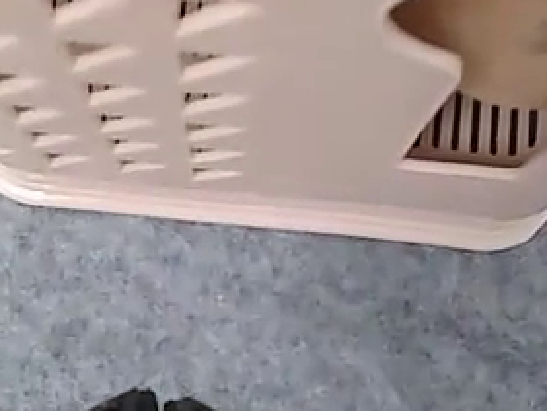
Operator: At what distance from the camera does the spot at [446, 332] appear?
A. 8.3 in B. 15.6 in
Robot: A
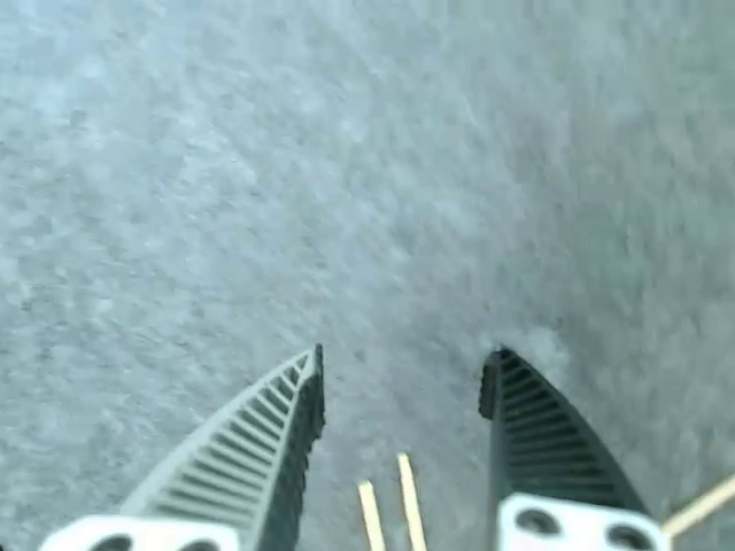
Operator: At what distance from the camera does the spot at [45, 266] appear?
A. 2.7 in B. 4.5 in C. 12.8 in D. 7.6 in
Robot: D
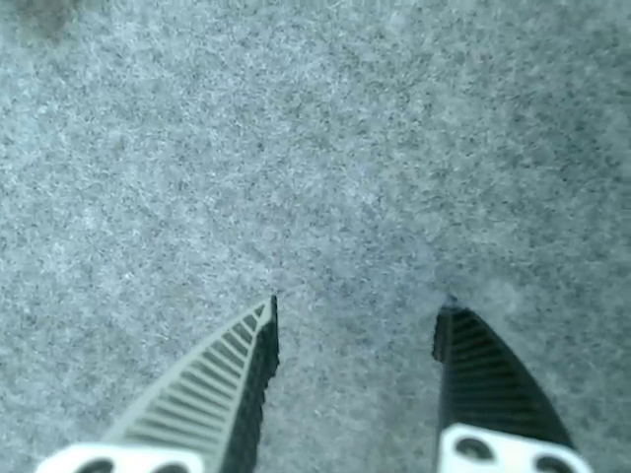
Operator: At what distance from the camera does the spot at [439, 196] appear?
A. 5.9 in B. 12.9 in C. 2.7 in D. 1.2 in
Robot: A
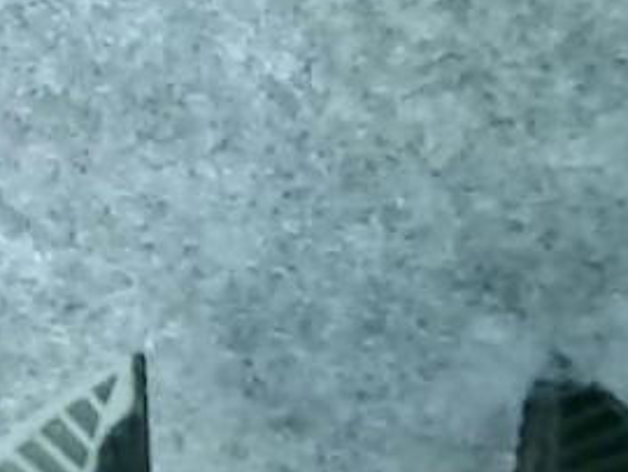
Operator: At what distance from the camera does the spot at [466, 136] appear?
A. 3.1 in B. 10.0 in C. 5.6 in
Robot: C
